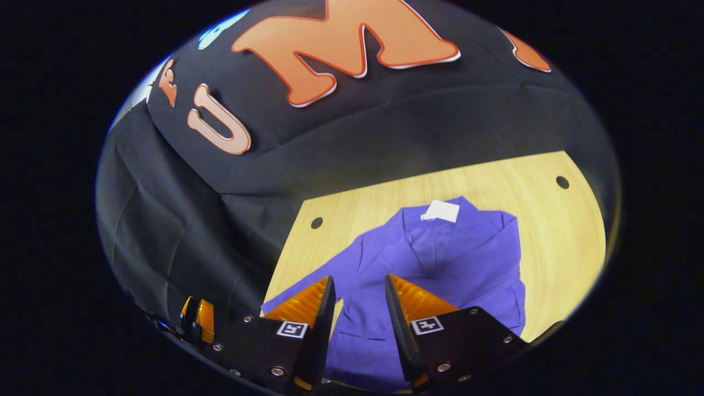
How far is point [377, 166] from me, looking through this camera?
52.1 cm
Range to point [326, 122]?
36.9 cm
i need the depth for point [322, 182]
63.0 cm
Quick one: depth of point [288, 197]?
75.2 cm
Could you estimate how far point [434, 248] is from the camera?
35.9 cm
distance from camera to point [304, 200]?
77.1 cm
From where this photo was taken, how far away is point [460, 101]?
26.2 cm
